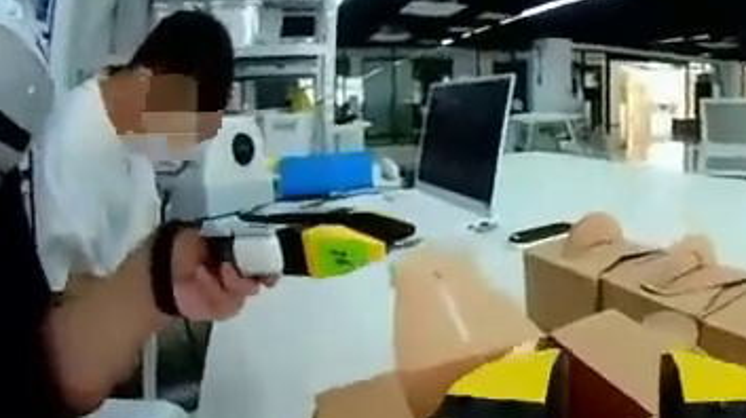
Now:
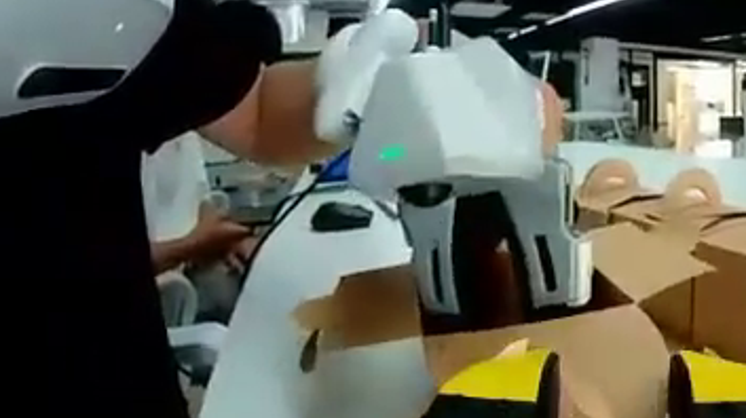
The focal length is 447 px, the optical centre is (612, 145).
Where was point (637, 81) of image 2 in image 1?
[589, 82]
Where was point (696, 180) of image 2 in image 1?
[694, 247]
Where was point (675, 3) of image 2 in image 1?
[630, 5]
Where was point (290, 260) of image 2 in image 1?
[252, 312]
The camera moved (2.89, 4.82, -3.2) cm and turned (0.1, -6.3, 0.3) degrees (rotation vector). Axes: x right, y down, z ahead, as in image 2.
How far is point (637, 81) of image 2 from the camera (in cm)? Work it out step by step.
Same point in image 1: (589, 82)
Lens distortion: small
Without the rotation = (589, 82) rotated by (-0.1, 6.3, -0.3) degrees = (638, 83)
Parallax in y = 83 − 81 = 2 px, too small to triangulate
Depth by eye ≈ 528.9 cm
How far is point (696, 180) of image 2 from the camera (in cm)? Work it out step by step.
Same point in image 1: (694, 247)
Lens distortion: small
Without the rotation = (694, 247) rotated by (-0.1, 6.3, -0.3) degrees = (747, 250)
Parallax in y = 250 − 180 = 70 px
Pixels from centre = 250 − 145 = 105 px
Depth = (focal length × move down − pixels from centre × move ahead) / parallax = (447 × 4.82 − 105 × (-3.2)) / 70 = (2154.54 − (-336)) / 70 = 2490.54 / 70 = 35.6 cm
